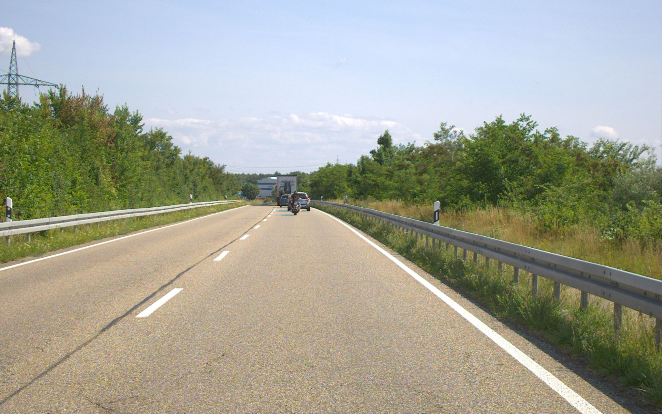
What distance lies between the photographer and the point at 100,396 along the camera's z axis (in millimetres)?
8703

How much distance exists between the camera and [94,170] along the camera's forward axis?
174ft

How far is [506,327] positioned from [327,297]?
13.2 feet

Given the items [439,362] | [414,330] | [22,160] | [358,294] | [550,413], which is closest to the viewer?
[550,413]

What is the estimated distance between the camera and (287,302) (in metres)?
15.8

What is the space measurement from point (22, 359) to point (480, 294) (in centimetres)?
766

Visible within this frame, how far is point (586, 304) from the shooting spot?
14.0 m

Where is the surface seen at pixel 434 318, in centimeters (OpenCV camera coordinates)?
(124, 135, 1386)

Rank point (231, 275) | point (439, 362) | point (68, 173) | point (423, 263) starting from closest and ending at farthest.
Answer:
point (439, 362) < point (231, 275) < point (423, 263) < point (68, 173)

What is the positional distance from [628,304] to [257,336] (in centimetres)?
377

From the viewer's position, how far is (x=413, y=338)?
12.0 m

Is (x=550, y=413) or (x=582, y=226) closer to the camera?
(x=550, y=413)

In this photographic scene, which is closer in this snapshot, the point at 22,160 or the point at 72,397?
the point at 72,397

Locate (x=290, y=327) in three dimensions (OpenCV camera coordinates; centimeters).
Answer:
(-42, 135, 1294)

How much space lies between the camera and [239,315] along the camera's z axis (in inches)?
559

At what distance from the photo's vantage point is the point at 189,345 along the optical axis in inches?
449

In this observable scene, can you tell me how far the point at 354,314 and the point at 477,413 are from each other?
20.6 ft

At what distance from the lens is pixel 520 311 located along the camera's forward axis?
13574 millimetres

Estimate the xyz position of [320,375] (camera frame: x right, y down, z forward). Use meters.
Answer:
(-0.06, 1.40, 9.63)

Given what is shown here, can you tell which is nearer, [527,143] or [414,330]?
[414,330]

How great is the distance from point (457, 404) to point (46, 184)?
3818cm

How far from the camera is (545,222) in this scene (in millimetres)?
35773

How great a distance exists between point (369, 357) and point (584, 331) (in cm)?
209
